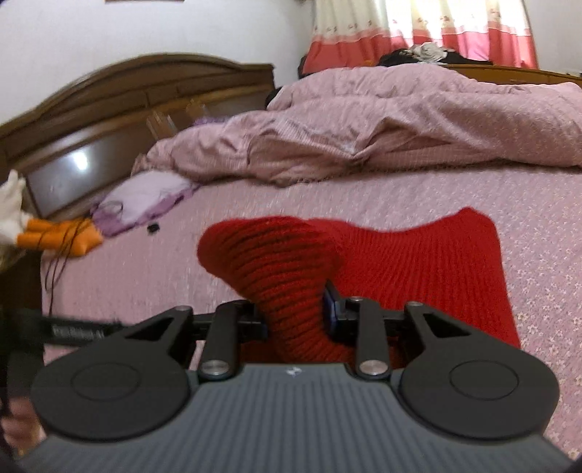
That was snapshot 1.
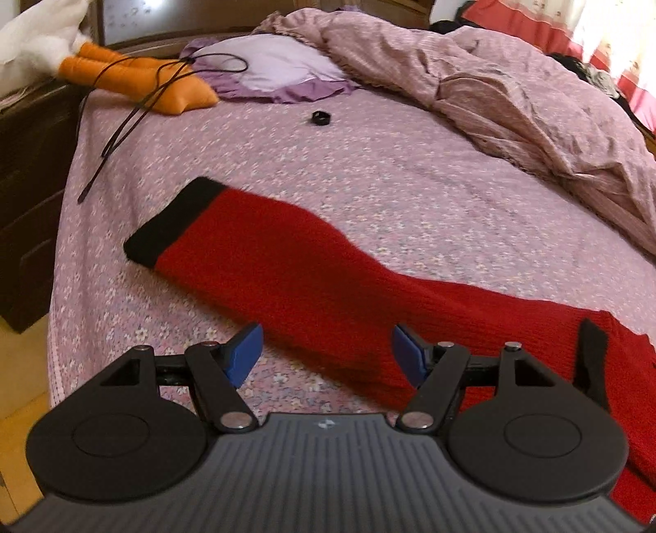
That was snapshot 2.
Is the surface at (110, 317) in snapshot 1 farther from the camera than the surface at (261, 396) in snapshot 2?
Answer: Yep
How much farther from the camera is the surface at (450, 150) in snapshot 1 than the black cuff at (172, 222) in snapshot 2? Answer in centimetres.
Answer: 26.4 cm
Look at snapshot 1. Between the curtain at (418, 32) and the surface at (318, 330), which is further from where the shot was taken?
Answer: The curtain at (418, 32)
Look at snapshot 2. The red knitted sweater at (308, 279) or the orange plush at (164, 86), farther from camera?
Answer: The orange plush
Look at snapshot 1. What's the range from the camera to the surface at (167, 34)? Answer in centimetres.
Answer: Approximately 118.6 cm
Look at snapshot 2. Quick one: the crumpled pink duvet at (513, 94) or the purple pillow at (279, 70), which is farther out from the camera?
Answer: The purple pillow
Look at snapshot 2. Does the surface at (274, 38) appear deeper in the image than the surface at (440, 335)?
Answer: Yep
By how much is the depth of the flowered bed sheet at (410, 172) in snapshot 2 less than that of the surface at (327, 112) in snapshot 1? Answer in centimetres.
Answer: 27.3 cm
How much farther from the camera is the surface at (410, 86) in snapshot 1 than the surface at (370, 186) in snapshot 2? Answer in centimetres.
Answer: 55.2 cm
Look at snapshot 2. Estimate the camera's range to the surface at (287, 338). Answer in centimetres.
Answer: Approximately 18.1 cm
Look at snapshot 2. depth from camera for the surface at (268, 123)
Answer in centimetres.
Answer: Approximately 40.1 cm
